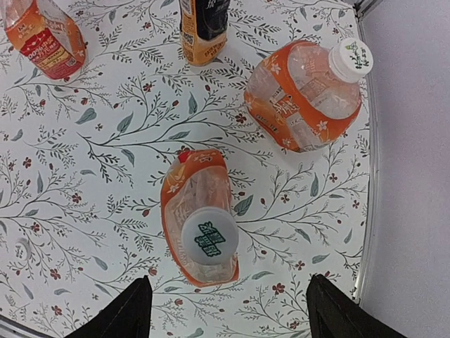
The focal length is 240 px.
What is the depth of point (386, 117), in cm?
38.7
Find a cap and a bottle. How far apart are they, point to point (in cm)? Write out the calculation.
Cap: pixel (209, 234), depth ≈ 11.5 cm
Bottle: pixel (302, 95), depth ≈ 18.8 cm
Offset across the image ≈ 11.8 cm
Depth offset = 18.8 - 11.5 = 7.3 cm
Distance = sqrt(offset across the image^2 + depth offset^2) = sqrt(11.8^2 + 7.3^2) = 13.9 cm
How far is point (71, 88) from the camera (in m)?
0.292
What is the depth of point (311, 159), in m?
0.338
